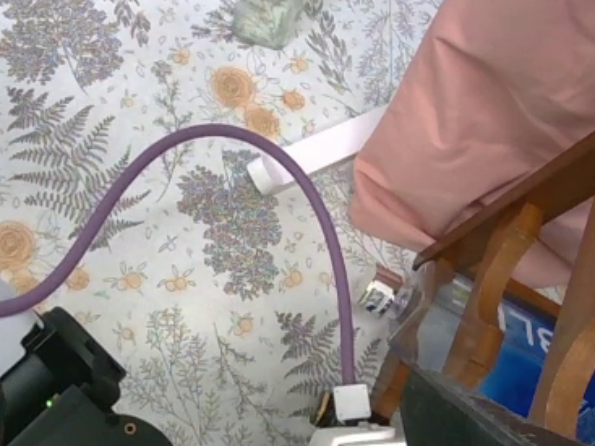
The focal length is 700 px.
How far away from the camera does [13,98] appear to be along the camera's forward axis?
0.56m

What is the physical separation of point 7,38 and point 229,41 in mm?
193

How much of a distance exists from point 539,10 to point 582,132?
98 mm

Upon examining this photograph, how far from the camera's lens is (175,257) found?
0.56m

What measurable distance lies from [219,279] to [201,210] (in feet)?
0.20

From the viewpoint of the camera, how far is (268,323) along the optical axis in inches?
21.99

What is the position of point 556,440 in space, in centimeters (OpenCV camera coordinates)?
(3.7, 3.2, 10.4)

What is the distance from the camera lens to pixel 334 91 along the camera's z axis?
66.1cm

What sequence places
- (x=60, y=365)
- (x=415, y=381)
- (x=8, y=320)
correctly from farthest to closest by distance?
(x=60, y=365), (x=8, y=320), (x=415, y=381)

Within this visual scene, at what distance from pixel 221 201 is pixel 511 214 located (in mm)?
226

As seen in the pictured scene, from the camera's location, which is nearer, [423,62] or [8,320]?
[8,320]

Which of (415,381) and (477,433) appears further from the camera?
(415,381)

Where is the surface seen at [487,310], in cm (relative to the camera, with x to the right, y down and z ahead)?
(12.0, 5.8, 46.7)

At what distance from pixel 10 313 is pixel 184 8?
0.43 metres

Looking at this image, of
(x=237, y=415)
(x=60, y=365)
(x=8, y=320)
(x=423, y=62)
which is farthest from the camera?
(x=237, y=415)

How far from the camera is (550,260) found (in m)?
0.56

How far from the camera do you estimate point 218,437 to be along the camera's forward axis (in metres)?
0.51

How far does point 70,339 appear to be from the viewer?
318 millimetres

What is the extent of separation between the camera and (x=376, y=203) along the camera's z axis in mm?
589

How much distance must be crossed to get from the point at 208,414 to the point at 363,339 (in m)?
0.14

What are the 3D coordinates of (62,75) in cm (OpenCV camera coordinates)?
(-19.8, -12.4, 58.4)

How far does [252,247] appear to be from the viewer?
1.897 ft

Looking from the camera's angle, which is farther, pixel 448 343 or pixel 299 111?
pixel 299 111
